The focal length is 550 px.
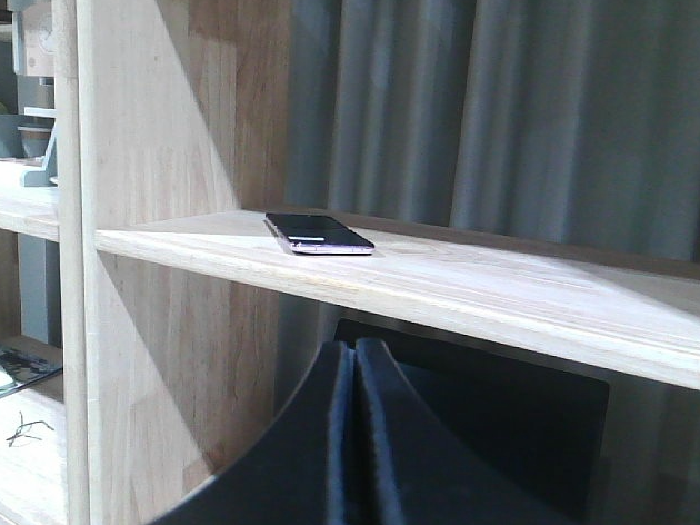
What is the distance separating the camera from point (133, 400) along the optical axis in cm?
55.7

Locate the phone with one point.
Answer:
(317, 234)

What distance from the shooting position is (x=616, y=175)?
24.43 inches

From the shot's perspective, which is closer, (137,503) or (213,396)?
(137,503)

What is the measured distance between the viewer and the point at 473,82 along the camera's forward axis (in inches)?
25.98

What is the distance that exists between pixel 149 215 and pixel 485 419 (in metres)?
0.402

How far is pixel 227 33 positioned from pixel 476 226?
372 millimetres

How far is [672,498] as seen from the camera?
653mm

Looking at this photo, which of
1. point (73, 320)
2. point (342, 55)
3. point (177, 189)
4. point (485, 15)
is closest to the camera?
point (73, 320)

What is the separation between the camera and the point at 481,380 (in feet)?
1.963

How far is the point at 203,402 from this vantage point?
0.660 meters

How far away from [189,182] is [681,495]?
66.6 cm

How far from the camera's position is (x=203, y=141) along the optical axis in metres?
0.585

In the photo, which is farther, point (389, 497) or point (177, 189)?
point (177, 189)

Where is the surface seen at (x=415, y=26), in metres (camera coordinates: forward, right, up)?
(0.689, 0.083, 0.300)

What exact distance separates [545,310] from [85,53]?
0.405 meters

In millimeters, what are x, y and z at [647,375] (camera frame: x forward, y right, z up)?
(274, 147, -56)

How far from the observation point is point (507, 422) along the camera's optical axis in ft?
1.886
